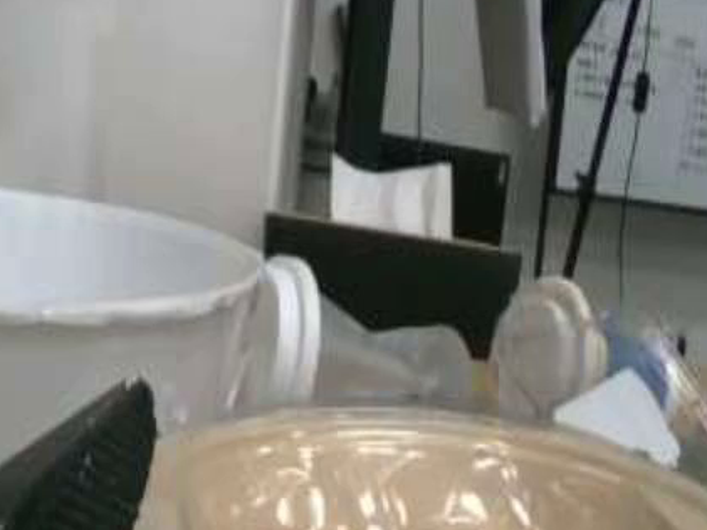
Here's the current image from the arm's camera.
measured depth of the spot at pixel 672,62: 254 cm
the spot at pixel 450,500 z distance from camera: 30 cm
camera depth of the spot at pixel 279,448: 28 cm
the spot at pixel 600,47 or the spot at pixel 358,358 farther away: the spot at pixel 600,47
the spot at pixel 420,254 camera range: 69 cm
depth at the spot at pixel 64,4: 76 cm
